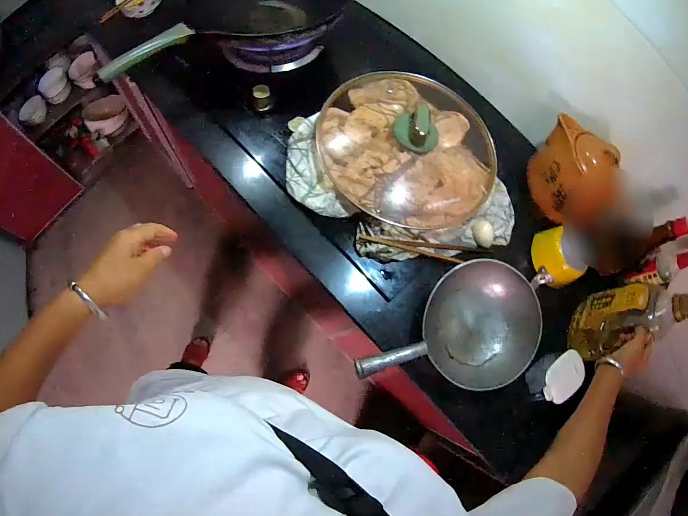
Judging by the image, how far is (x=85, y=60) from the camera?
949 millimetres

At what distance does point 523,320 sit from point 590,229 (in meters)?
0.233

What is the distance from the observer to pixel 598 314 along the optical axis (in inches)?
21.55

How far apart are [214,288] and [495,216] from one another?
1010 mm

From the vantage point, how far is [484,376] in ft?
1.746

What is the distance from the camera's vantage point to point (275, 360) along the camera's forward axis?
1287 millimetres

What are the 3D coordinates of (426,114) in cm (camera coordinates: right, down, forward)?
(13.6, -23.4, 54.2)

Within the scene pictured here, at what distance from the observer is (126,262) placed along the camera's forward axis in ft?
0.998

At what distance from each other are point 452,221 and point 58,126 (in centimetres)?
153.5

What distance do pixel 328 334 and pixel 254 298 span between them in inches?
11.72

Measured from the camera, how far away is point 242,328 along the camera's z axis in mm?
1293

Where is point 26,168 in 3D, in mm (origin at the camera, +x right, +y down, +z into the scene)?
(-1332, -410, 1038)

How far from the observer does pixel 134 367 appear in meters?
1.216

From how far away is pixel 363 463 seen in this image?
9.13 inches

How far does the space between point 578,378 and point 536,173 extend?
39.1 centimetres

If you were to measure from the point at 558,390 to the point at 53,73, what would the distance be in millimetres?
1768

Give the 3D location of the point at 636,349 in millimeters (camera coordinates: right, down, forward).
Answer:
(464, 132, 411)

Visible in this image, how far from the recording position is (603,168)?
20.39 inches
